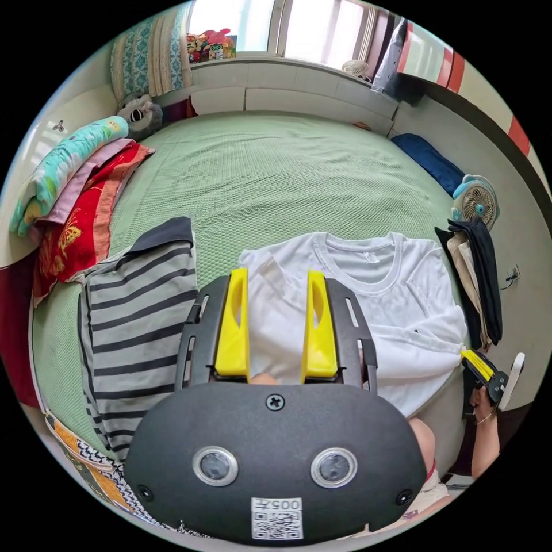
Question: Say the depth of the surface at (142,272).
Answer: It's about 19.9 centimeters away.

Question: So how far away from us is the surface at (228,230) in this picture?
Answer: 27.7 centimeters, roughly.

Question: I'd like the distance from the camera to the surface at (295,209).
Answer: It's about 31.9 centimeters away.

Question: Kindly provide the distance between the surface at (228,230) and the surface at (207,204).
Answer: That's roughly 9.7 centimeters.

Question: Give the depth of the surface at (395,314) relative to the camera.
Answer: The surface at (395,314) sits about 25.4 centimeters away.

